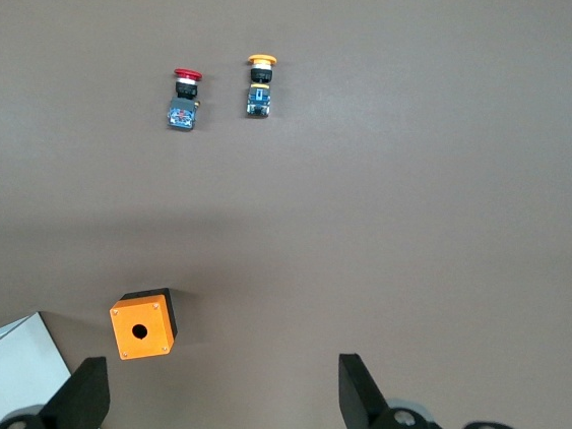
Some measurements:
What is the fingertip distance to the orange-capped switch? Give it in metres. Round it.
0.42

